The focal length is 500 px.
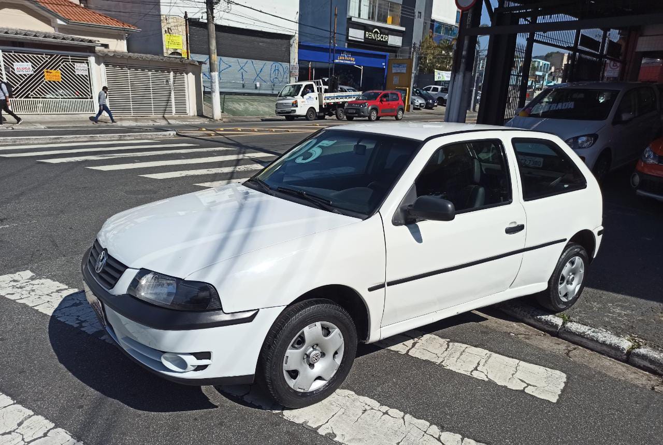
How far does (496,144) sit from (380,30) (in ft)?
158

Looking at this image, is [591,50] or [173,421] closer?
[173,421]

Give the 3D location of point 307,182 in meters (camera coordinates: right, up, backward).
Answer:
(-0.19, 0.31, -3.86)

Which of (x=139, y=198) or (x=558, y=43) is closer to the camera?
(x=139, y=198)

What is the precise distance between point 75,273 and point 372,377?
314 cm

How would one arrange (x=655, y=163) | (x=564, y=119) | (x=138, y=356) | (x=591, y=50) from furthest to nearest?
(x=591, y=50)
(x=564, y=119)
(x=655, y=163)
(x=138, y=356)

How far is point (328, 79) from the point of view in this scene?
42531mm

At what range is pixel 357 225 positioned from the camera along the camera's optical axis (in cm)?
306

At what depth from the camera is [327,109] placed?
29.0 m

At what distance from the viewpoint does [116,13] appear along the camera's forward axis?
109 feet

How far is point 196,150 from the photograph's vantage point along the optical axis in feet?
42.6

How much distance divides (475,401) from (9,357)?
3.12 meters

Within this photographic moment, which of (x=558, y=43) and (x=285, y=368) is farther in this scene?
(x=558, y=43)

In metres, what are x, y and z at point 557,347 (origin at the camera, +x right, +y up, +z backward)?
(1.83, -1.02, -4.06)

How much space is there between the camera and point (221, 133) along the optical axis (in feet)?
60.1

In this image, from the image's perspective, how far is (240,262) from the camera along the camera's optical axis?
2678mm

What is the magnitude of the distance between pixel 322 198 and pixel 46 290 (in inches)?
108

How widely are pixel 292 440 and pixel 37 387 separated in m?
1.66

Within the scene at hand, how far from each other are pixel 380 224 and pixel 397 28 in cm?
5116

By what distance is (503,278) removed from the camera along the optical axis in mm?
3887

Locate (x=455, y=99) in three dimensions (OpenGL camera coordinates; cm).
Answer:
(255, 253, -1029)

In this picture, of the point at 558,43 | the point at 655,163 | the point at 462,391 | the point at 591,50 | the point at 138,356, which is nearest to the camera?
the point at 138,356

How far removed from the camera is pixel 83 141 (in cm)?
1460
